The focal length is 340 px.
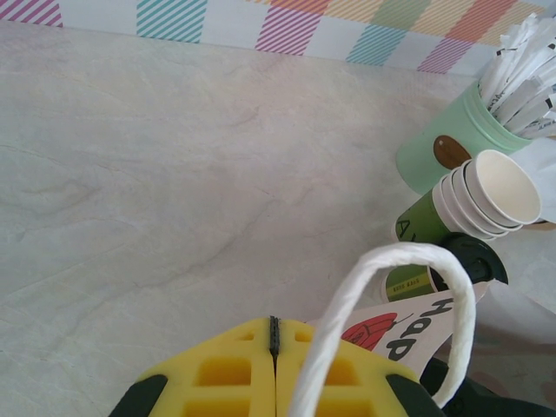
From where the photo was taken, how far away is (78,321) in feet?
0.993

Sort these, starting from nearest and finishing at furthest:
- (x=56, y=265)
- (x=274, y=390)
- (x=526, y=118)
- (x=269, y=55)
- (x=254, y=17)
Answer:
(x=274, y=390) < (x=56, y=265) < (x=526, y=118) < (x=254, y=17) < (x=269, y=55)

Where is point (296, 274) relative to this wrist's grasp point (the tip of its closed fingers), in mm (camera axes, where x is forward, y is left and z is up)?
(306, -27, -40)

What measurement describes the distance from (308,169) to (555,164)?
47.4 cm

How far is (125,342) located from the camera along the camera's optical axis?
30.9 centimetres

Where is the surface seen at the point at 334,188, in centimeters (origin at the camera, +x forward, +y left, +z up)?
(47.7, -8.6, 3.0)

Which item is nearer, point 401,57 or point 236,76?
point 236,76

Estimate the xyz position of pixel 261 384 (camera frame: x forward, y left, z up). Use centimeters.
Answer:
(6.1, 0.2, -3.1)

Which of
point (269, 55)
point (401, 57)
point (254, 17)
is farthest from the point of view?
point (401, 57)

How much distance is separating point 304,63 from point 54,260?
1.527ft

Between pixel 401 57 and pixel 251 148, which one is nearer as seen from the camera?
pixel 251 148

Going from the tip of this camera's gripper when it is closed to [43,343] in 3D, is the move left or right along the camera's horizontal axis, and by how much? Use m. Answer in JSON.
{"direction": "left", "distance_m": 0.197}

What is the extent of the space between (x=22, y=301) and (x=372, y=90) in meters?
0.581

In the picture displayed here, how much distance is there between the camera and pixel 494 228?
350 mm

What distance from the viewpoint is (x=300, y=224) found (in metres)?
0.430

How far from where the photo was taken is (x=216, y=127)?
0.450m

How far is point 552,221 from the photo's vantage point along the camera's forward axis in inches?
21.17

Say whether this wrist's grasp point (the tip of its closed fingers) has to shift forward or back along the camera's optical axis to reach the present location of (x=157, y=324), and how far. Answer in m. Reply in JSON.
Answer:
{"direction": "forward", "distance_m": 0.232}

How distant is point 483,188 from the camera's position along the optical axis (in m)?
0.333

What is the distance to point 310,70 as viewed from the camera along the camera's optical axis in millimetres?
569

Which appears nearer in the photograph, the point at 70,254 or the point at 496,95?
the point at 70,254

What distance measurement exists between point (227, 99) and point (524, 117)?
365mm

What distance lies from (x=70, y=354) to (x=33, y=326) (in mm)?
40

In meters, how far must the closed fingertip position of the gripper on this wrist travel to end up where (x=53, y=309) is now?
0.290

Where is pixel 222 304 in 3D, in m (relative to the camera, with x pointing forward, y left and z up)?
(0.354, 0.052, -0.098)

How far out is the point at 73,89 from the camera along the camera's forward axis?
401 millimetres

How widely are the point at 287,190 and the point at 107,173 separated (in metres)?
0.214
